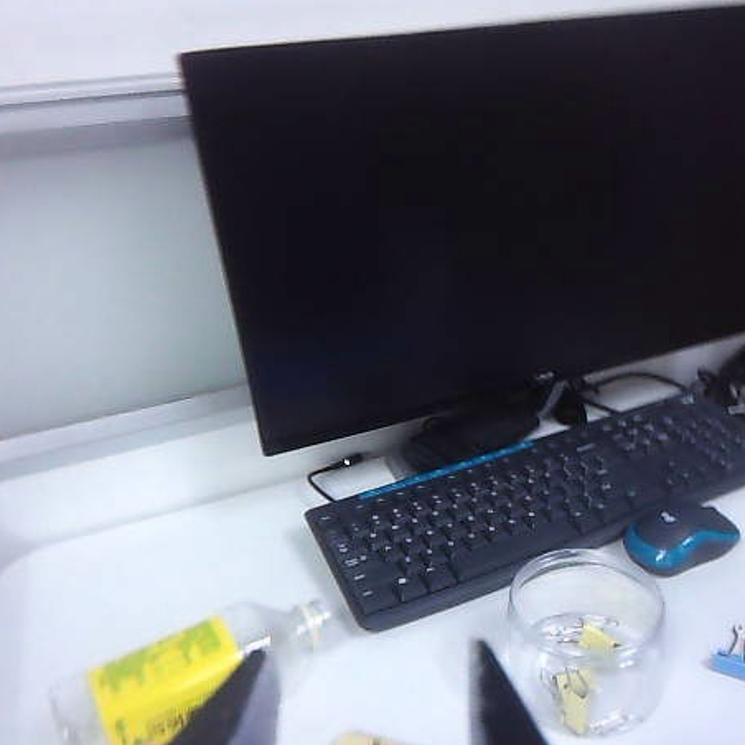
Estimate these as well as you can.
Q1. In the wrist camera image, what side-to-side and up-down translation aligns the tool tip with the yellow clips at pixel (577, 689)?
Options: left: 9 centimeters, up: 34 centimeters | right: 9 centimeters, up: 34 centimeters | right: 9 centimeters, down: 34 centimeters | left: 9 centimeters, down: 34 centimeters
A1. right: 9 centimeters, down: 34 centimeters

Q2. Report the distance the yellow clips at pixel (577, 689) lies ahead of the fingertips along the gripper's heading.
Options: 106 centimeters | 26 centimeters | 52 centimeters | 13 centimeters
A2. 26 centimeters

